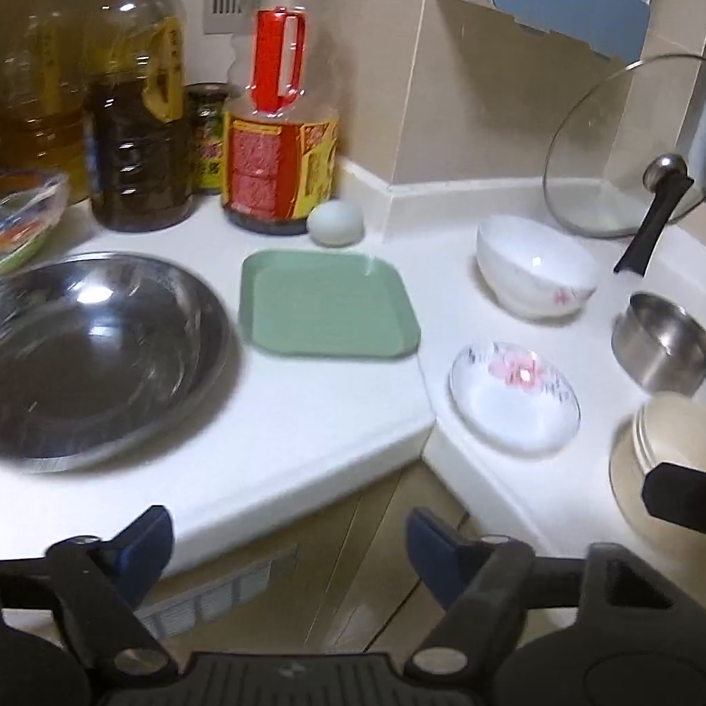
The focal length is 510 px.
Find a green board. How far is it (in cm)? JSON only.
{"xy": [301, 301], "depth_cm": 42.2}
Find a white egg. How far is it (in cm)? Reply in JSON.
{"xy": [336, 223], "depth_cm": 46.9}
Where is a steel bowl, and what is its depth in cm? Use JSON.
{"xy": [80, 356], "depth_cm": 34.9}
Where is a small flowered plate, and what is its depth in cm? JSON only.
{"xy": [511, 397], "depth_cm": 36.6}
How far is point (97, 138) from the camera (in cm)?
41.7
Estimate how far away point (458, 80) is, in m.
0.419
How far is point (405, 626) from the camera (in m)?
0.518
